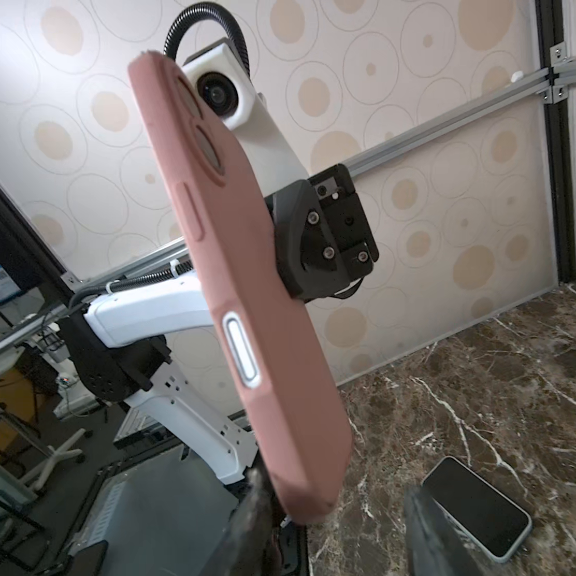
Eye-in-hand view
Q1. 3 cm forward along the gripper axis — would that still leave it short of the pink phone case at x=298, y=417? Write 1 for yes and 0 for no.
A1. 0

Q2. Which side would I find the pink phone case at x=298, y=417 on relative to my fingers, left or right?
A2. left

